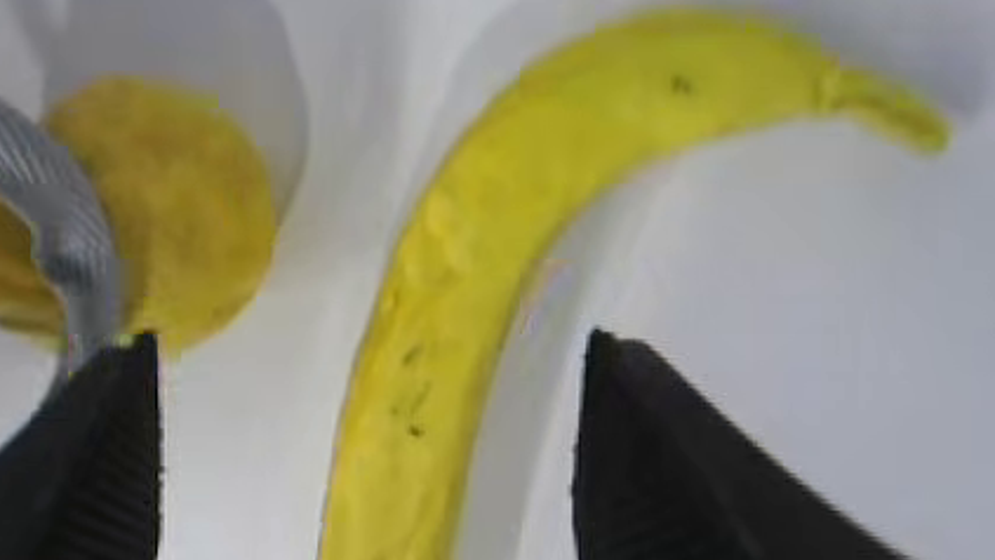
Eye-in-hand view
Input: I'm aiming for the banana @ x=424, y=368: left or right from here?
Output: right
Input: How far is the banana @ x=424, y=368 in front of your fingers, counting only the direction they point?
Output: 13.6 cm
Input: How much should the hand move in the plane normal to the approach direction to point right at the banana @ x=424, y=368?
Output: right by 1.7 cm / down by 8.4 cm
